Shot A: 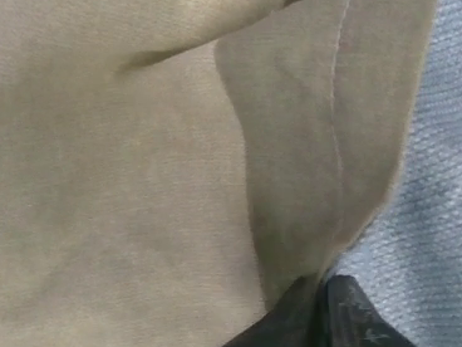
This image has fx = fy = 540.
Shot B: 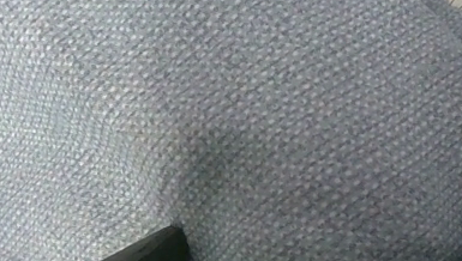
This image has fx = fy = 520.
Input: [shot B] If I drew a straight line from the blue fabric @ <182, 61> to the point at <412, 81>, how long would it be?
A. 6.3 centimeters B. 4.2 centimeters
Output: A. 6.3 centimeters
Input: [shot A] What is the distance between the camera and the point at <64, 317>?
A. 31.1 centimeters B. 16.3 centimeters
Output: B. 16.3 centimeters
